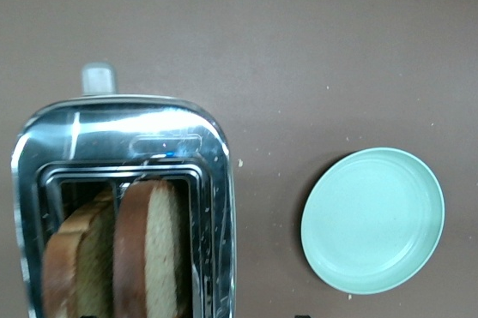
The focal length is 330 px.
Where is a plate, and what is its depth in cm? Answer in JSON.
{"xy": [372, 221], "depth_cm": 45.1}
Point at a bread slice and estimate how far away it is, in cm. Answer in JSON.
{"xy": [151, 288], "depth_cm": 19.5}
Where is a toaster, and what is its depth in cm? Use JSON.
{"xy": [93, 142], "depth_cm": 21.7}
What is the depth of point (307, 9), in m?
0.39
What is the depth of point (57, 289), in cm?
19.3
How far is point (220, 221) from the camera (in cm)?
24.1
